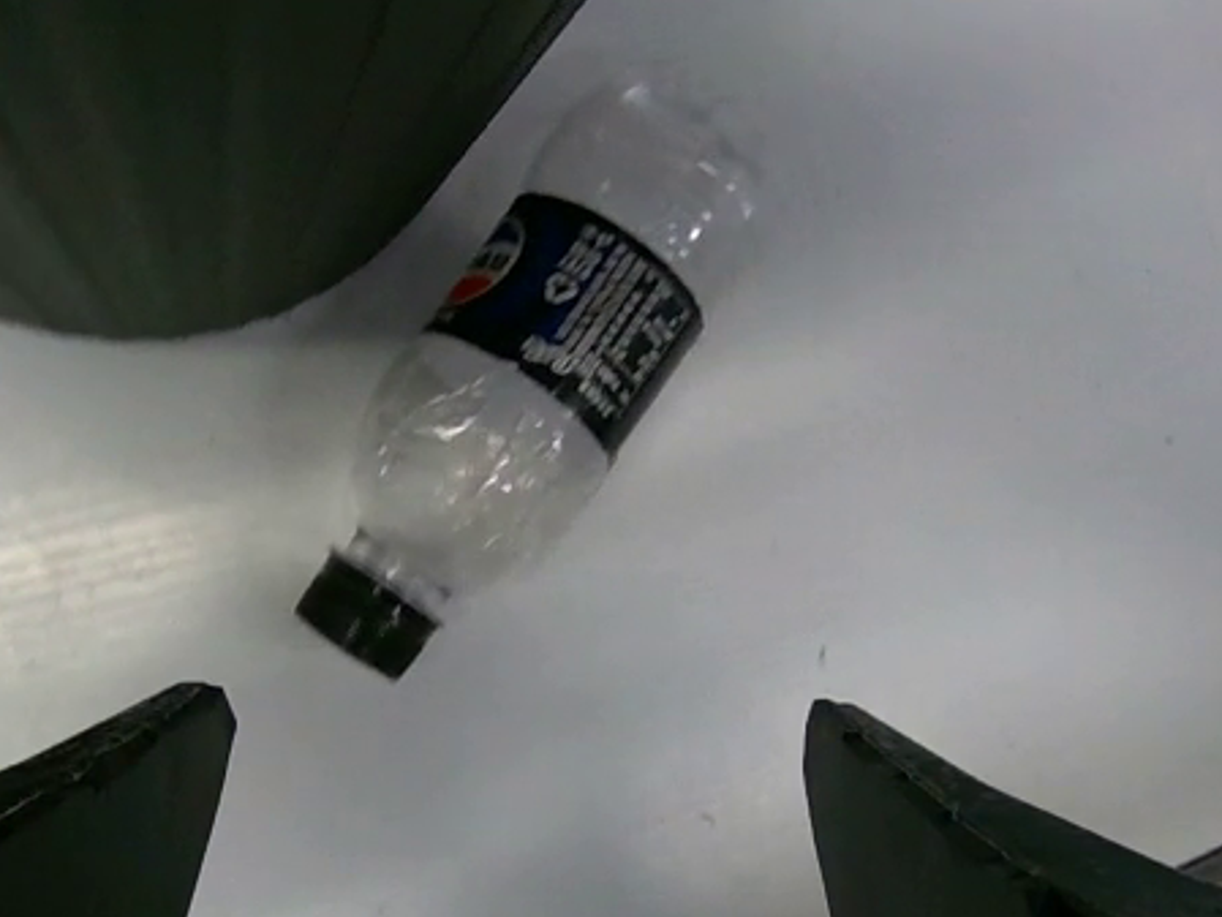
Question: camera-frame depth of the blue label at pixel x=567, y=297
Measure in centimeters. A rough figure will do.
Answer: 23 centimeters.

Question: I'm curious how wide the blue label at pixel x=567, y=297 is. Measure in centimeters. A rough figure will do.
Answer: 5 centimeters.

